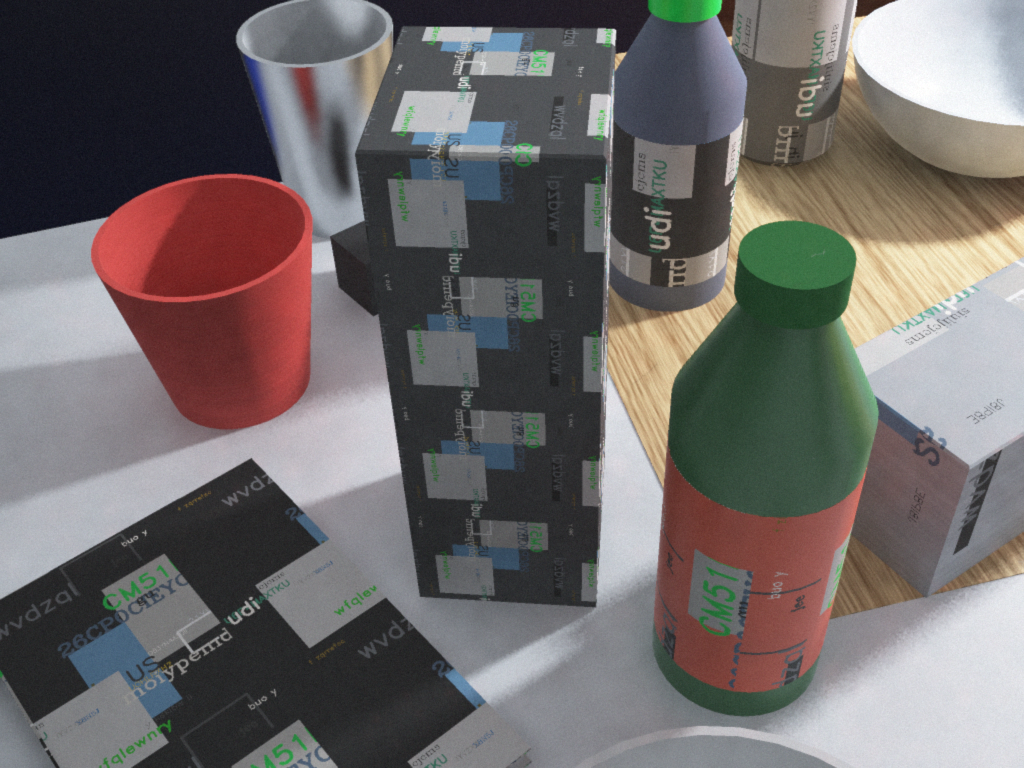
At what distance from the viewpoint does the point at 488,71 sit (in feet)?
1.105

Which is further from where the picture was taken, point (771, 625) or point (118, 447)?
point (118, 447)

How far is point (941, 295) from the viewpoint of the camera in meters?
0.559

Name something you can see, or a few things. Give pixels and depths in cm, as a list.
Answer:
- bottle (763, 477): 31.6 cm
- cup (228, 333): 46.2 cm

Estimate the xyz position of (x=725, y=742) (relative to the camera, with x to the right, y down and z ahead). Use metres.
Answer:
(0.064, 0.108, 0.349)

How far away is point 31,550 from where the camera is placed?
46.2 centimetres

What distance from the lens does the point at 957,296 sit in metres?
0.446

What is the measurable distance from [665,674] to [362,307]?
0.249m

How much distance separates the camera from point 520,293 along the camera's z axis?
0.334 m

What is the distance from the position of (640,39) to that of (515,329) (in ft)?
0.668

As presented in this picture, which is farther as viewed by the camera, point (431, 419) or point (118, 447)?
point (118, 447)

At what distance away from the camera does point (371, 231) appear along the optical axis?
1.064 ft

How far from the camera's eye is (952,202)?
0.616 meters

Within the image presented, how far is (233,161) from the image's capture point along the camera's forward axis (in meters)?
1.006

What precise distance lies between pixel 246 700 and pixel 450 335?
15.1 cm

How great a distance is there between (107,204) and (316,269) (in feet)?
1.577

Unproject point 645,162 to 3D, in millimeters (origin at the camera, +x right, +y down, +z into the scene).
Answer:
(58, -97, 506)

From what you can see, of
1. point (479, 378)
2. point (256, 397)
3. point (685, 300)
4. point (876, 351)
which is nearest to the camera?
point (479, 378)
